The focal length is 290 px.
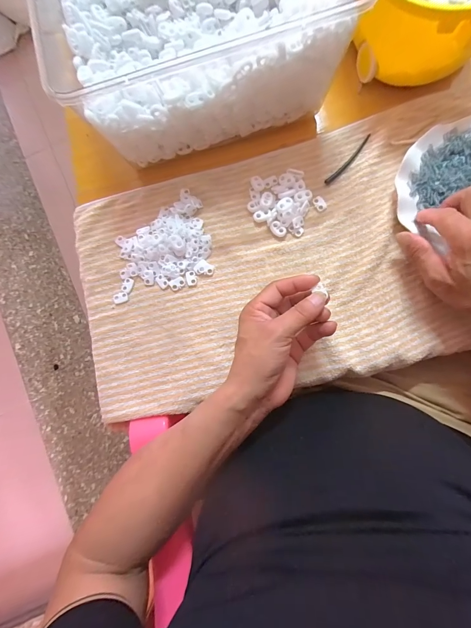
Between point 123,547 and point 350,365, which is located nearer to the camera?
point 123,547

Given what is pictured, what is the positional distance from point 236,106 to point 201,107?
0.130 feet

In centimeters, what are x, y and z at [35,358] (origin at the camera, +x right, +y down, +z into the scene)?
(-59.9, 13.2, 88.5)

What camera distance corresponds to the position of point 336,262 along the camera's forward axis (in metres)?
0.354

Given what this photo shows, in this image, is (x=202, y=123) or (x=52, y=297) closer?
(x=202, y=123)

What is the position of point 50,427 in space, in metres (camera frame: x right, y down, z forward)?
(-0.532, 0.328, 0.848)

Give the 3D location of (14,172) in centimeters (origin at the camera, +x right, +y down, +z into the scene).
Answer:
(-79.4, -50.9, 106.0)

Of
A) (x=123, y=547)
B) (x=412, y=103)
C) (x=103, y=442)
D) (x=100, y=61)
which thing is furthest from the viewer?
(x=103, y=442)

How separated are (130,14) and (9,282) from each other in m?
0.900

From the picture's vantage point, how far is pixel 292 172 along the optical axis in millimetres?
367

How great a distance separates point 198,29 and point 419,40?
23.6 cm

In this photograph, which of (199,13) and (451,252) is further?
(199,13)

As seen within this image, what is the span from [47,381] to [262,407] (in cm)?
85.9

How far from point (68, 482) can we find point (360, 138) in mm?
1018

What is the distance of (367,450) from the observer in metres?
0.344

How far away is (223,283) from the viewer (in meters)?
0.364

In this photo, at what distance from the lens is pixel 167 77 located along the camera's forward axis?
309 millimetres

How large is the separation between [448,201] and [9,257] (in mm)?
1163

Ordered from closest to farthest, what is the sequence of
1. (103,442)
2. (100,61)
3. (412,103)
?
(100,61)
(412,103)
(103,442)

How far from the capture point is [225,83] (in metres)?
0.295

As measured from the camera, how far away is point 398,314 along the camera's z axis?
0.340 metres

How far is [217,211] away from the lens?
37.7 centimetres

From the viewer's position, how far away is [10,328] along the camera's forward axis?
0.909m
